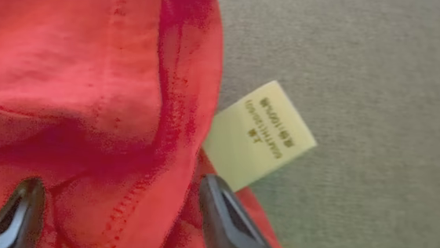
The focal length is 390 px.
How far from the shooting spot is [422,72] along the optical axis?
193 millimetres

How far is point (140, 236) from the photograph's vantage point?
95 mm

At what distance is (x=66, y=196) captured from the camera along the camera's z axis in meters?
0.100

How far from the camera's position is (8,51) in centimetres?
9.9

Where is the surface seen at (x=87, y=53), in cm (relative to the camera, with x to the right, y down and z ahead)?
(-3.6, -2.0, 10.4)

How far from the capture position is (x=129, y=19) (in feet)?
0.362

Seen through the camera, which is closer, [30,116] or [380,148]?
[30,116]

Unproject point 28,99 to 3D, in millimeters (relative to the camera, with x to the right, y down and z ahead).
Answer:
(-46, -6, 87)

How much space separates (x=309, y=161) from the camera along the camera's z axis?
0.510 ft

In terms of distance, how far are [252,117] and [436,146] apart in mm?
81

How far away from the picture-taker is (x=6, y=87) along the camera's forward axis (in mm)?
89

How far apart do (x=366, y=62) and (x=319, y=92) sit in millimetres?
30

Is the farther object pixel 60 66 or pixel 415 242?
pixel 415 242

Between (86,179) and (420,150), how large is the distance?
12.7 centimetres

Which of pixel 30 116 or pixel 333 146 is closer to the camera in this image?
pixel 30 116

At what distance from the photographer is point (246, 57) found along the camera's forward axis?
179 mm

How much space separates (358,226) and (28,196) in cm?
11.1
